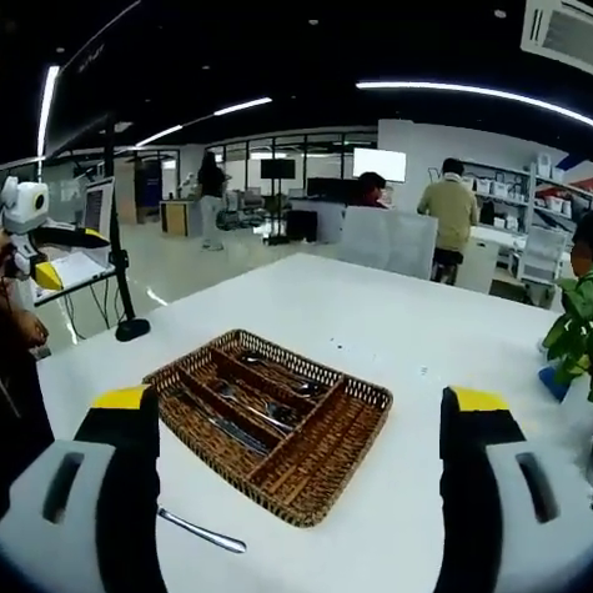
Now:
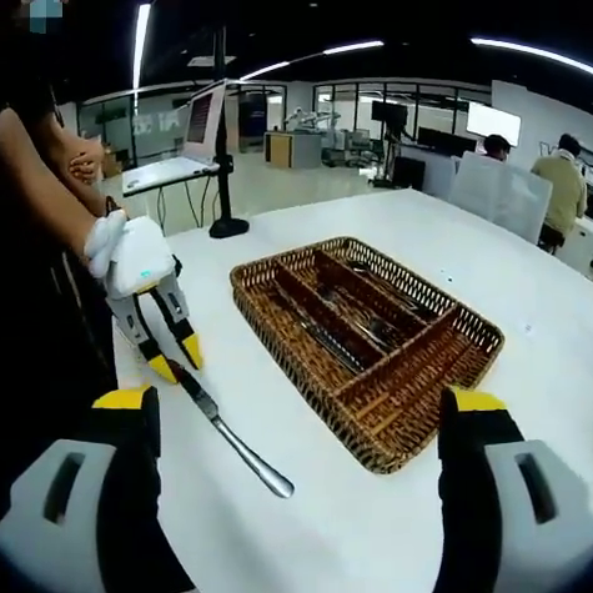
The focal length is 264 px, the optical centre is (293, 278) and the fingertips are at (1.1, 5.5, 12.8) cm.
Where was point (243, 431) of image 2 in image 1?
[188, 515]
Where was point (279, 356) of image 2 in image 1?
[197, 451]
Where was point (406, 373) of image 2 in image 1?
[308, 446]
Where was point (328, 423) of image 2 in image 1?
[251, 498]
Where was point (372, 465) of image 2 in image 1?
[295, 522]
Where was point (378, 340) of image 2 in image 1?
[278, 423]
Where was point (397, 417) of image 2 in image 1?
[307, 483]
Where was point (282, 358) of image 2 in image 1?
[201, 453]
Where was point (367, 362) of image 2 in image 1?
[272, 443]
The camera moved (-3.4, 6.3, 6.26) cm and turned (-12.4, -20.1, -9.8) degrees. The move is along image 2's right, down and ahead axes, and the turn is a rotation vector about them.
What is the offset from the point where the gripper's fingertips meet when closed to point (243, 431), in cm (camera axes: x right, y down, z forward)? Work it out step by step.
Same point in image 1: (188, 515)
Lens distortion: too large to triangulate
Depth ≈ 23.8 cm
Right of the camera ≈ -5.2 cm
Down from the camera ≈ 16.0 cm
Offset = (right, down, depth) - fingertips = (-5.2, 16.0, 23.8) - (1.1, 5.5, 12.8) = (-6.3, 10.5, 11.0) cm
Is that point where the fingertips would close? no
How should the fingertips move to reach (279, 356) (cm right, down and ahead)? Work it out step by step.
Same point in image 1: (197, 451)
Lens distortion: too large to triangulate
Depth ≈ 31.5 cm
Right of the camera ≈ -1.8 cm
Down from the camera ≈ 9.6 cm
Offset = (right, down, depth) - fingertips = (-1.8, 9.6, 31.5) - (1.1, 5.5, 12.8) = (-2.9, 4.1, 18.7) cm
Is that point where the fingertips would close? no
